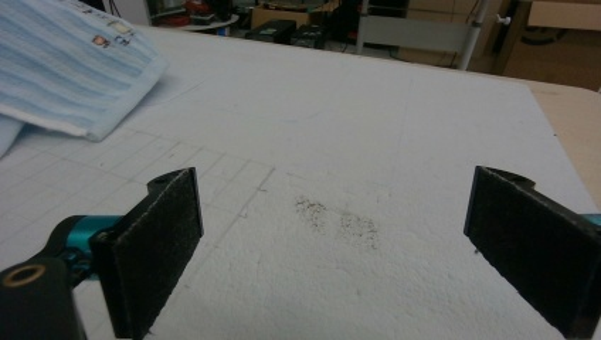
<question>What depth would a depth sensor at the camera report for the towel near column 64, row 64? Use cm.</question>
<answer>26.6 cm</answer>
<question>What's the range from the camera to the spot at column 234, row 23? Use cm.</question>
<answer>228.8 cm</answer>
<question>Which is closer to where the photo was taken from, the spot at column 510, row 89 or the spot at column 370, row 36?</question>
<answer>the spot at column 510, row 89</answer>
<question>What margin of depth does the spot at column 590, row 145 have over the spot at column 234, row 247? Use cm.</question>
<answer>8.6 cm</answer>
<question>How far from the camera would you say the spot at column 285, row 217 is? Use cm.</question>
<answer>17.0 cm</answer>
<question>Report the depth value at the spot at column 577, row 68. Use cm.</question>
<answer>181.2 cm</answer>
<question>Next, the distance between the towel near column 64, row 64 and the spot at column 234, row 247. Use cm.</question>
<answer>24.4 cm</answer>
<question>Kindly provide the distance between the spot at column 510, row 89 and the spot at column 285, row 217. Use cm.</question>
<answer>30.1 cm</answer>
